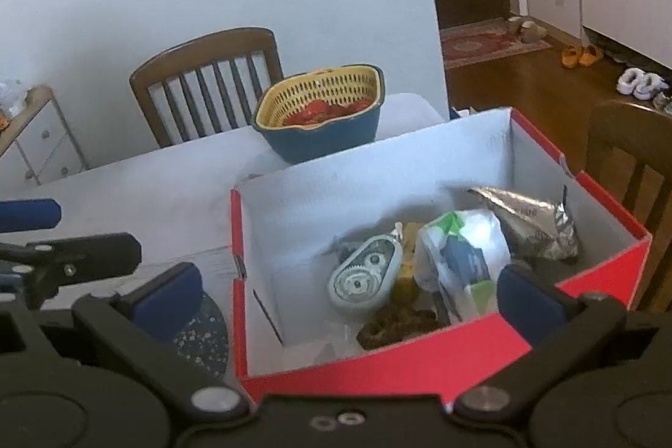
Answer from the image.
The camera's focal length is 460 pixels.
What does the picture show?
A robot gripper faces an open box of small items on a table, with a basket of red items and wooden chairs nearby.
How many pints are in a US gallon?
There are 8 pints in a US gallon.
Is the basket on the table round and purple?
No, it's squarish, yellow and teal.
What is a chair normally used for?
A chair is normally used for sitting on.
